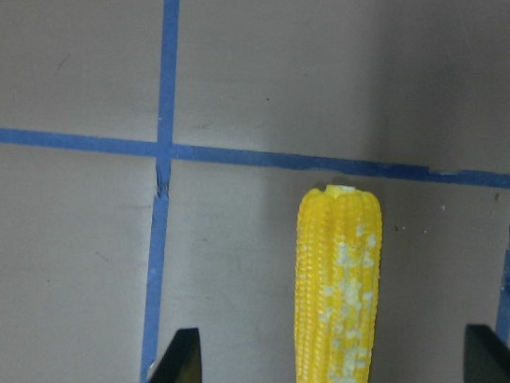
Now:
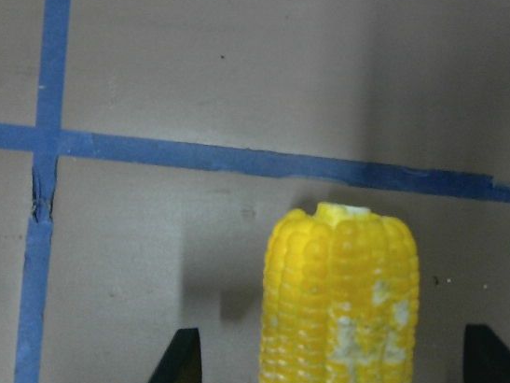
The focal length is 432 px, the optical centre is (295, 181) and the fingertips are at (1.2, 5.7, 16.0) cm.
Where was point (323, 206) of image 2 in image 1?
[330, 187]
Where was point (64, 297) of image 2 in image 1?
[176, 241]
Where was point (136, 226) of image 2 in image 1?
[219, 199]
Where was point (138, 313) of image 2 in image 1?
[220, 249]
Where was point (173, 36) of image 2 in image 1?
[238, 87]
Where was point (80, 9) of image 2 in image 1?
[182, 72]
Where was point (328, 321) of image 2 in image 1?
[333, 245]
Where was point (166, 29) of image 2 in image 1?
[233, 83]
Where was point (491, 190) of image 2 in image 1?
[428, 175]
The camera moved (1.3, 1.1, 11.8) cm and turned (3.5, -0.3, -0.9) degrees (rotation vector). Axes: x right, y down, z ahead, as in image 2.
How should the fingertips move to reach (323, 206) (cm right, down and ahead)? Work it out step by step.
Same point in image 1: (330, 187)
Lens distortion: small
Corrected for the turn = (330, 187) rotated by (-3.5, 0.3, 0.9) degrees = (332, 214)
Disparity in x = 332 − 323 = 9 px, too small to triangulate
Depth ≈ 14.3 cm
Right of the camera = (x − centre x) × depth / focal length = (323 − 295) × 14.3 / 432 = 0.9 cm
Down from the camera = (y − centre y) × depth / focal length = (206 − 181) × 14.3 / 432 = 0.8 cm
Offset = (right, down, depth) − fingertips = (0.9, 0.8, 14.3) − (1.2, 5.7, 16.0) = (-0.3, -4.9, -1.7) cm
Would the fingertips close on that exact spot? no
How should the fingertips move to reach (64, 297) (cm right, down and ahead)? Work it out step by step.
Same point in image 1: (176, 241)
Lens distortion: small
Corrected for the turn = (176, 241) rotated by (-3.5, 0.3, 0.9) degrees = (176, 266)
Disparity in x = 176 − 64 = 112 px
Pixels from centre = 176 − 295 = -119 px
Depth = (focal length × move right − pixels from centre × move ahead) / disparity = (432 × 1.3 − (-119) × 11.8) / 112 = (561.6 − (-1404.2)) / 112 = 1965.8 / 112 = 17.6 cm
Right of the camera = (x − centre x) × depth / focal length = (64 − 295) × 17.6 / 432 = -9.4 cm
Down from the camera = (y − centre y) × depth / focal length = (297 − 181) × 17.6 / 432 = 4.7 cm
Offset = (right, down, depth) − fingertips = (-9.4, 4.7, 17.6) − (1.2, 5.7, 16.0) = (-10.6, -1.0, 1.6) cm
Would the fingertips close on that exact spot? no
